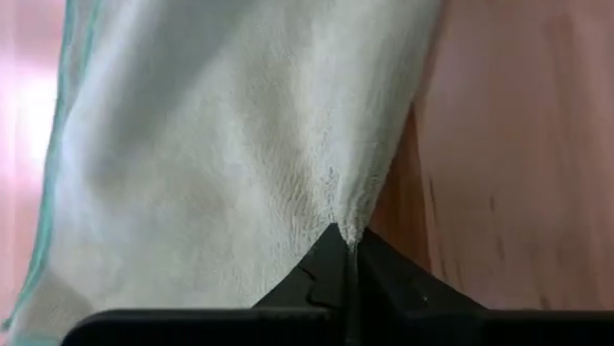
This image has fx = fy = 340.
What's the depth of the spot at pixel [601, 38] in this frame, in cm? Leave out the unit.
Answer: 10.9
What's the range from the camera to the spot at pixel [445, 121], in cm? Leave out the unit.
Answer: 12.3
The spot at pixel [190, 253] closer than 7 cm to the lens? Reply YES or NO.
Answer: NO.
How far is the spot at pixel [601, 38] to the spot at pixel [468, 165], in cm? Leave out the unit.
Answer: 5.9
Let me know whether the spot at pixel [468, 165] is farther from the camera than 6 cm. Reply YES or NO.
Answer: YES.
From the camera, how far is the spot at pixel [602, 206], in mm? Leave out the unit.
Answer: 105
